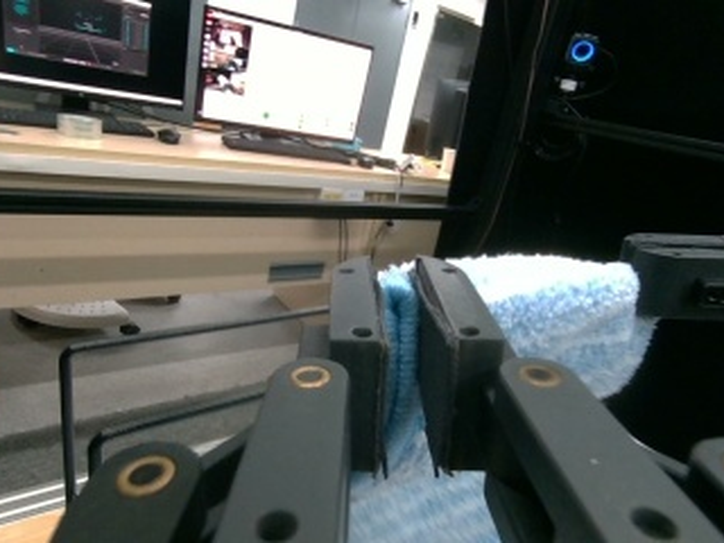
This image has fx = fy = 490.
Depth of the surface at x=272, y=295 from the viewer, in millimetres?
2328 millimetres.
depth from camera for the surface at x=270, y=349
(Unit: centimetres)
186.8 centimetres.
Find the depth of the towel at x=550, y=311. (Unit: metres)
0.139 metres.
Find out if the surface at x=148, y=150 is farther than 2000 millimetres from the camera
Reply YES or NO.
NO.
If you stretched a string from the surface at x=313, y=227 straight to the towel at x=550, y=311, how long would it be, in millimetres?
1519 millimetres.
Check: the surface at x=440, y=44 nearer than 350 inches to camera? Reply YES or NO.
YES.
